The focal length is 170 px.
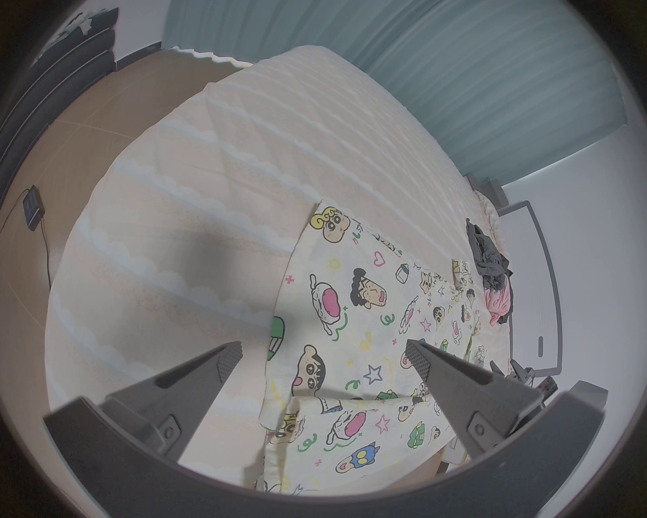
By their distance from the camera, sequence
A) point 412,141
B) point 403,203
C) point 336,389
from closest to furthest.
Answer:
point 336,389, point 403,203, point 412,141

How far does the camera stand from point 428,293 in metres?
0.274

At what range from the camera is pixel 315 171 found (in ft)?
0.730

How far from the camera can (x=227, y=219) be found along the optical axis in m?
0.150

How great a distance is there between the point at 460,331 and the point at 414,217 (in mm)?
287

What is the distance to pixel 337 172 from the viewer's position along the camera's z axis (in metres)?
0.245

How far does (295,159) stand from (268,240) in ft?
0.404

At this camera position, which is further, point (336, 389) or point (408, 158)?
point (408, 158)

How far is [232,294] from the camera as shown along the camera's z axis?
0.447ft

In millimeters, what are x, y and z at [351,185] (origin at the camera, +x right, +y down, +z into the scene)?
(43, -110, 252)

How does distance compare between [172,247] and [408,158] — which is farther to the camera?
[408,158]

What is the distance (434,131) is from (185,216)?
1.659m

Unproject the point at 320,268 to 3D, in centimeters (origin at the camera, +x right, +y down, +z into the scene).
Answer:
(-0.2, 1.0, 18.1)

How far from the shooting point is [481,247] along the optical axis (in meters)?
0.531

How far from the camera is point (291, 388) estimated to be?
0.409ft

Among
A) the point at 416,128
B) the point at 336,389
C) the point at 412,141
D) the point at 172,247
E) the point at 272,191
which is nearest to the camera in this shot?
the point at 172,247

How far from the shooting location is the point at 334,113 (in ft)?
0.986

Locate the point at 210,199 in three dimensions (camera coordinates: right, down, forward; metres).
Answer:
(-0.108, -0.057, 0.145)

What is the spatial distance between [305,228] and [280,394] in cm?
16.2

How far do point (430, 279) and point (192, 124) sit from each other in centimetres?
42.7

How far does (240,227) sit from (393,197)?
0.902 feet

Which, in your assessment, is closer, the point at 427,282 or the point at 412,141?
the point at 427,282

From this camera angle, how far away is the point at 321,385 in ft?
0.475
